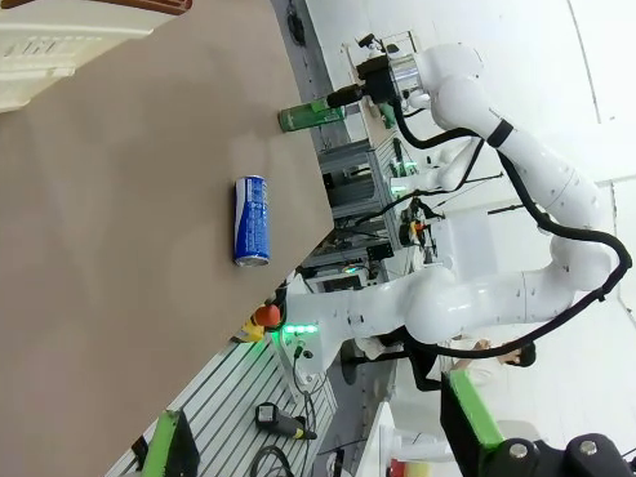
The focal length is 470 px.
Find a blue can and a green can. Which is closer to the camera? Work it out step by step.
Blue can: at (253, 222), depth ≈ 68.7 cm
Green can: at (310, 117), depth ≈ 93.2 cm
Compare the depths: 68.7 < 93.2
Closer: blue can
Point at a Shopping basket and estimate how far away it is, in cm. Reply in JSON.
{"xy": [22, 29], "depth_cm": 20.7}
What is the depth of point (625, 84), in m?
3.14
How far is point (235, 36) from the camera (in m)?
0.81
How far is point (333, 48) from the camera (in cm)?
436.0
